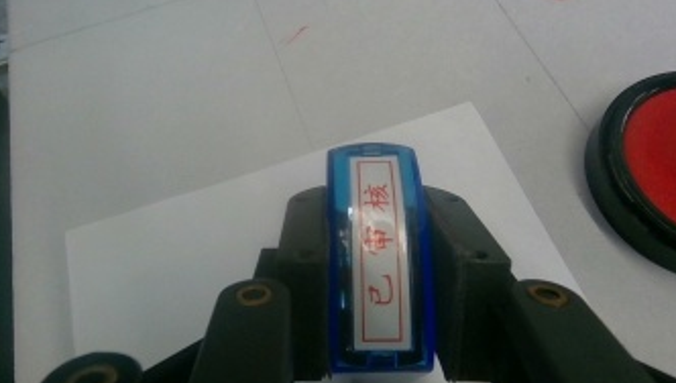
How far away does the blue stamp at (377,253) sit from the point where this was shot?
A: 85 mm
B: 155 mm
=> A: 85 mm
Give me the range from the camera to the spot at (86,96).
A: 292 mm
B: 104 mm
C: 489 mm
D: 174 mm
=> D: 174 mm
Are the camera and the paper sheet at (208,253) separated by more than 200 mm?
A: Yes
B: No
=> B: No
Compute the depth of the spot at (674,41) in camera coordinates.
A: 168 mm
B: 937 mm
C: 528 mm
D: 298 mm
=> A: 168 mm
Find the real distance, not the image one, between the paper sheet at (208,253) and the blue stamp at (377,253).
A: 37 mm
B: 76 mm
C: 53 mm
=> B: 76 mm
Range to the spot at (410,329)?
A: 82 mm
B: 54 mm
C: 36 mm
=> A: 82 mm
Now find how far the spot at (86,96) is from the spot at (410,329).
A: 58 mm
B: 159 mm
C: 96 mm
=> B: 159 mm
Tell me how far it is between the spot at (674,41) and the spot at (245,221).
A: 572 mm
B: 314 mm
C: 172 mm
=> C: 172 mm
